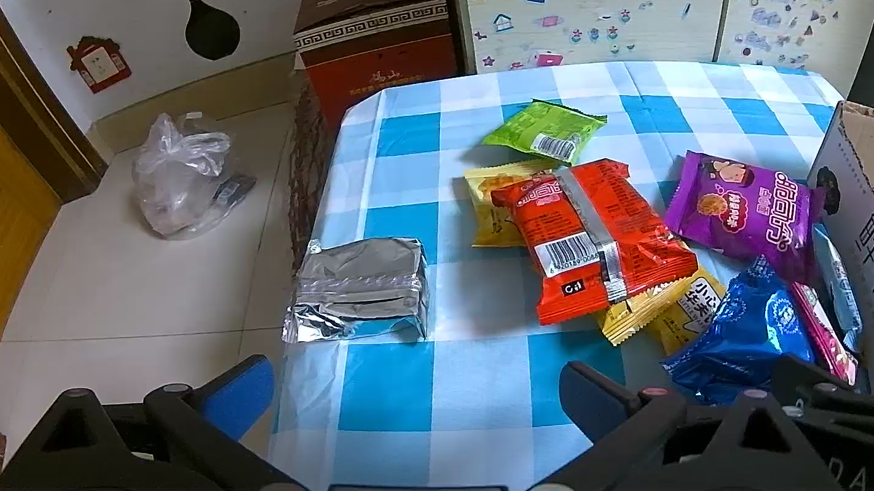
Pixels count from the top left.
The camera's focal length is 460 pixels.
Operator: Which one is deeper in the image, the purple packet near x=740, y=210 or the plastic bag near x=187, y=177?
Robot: The more distant is the plastic bag.
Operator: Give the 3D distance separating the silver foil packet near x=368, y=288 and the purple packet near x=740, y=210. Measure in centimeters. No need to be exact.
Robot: Estimated: 24 cm.
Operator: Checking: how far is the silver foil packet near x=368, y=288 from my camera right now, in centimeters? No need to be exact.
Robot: The silver foil packet near x=368, y=288 sits about 27 cm away.
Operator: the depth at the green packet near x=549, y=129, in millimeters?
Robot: It's 328 mm away.
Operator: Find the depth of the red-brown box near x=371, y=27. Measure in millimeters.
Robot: Looks like 548 mm.
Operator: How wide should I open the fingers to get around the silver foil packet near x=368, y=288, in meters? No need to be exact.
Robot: roughly 0.08 m
